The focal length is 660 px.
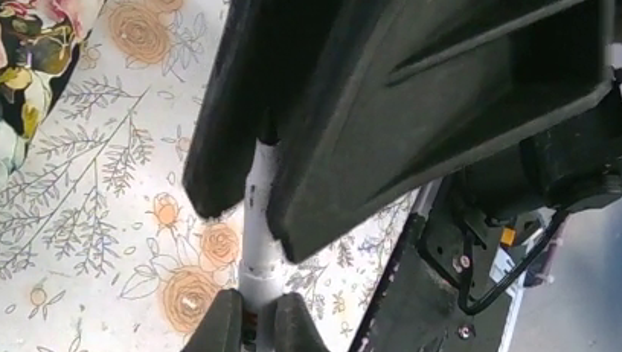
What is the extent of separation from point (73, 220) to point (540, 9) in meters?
0.278

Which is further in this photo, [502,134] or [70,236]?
[70,236]

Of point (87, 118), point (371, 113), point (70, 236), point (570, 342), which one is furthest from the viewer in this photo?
point (570, 342)

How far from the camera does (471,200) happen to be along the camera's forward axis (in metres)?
0.549

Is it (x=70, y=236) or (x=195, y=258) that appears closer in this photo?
(x=70, y=236)

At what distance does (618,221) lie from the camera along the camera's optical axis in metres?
0.725

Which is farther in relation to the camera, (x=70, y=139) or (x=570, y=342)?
(x=570, y=342)

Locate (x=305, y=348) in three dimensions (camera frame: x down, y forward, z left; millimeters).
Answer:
(28, 103, 1)

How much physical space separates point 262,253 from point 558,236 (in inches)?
21.85

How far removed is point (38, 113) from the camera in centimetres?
33.0

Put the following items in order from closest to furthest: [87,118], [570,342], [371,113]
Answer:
[371,113] < [87,118] < [570,342]

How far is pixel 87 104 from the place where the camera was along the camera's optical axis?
0.372 meters

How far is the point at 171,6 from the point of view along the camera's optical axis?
436mm

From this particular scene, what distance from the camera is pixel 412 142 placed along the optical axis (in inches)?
5.12

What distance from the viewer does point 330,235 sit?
0.396 feet

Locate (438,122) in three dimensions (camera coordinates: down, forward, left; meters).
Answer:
(-0.010, 0.134, -0.025)

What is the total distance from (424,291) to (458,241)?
6.0cm

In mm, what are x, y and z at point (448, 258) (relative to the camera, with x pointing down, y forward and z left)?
(65, 515, -106)

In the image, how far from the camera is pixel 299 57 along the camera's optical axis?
14.2 centimetres

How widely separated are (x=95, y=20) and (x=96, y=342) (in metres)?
0.183

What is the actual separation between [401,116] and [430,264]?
395 mm

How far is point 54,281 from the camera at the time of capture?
0.324 m

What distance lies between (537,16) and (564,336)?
52.6 cm
